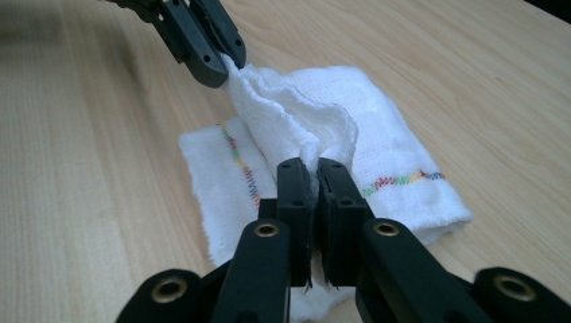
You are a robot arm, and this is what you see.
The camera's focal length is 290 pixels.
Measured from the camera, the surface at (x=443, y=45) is 30.3 centimetres away.
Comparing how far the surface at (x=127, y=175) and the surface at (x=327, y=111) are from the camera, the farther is the surface at (x=127, y=175).
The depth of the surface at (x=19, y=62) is 23.4 centimetres.
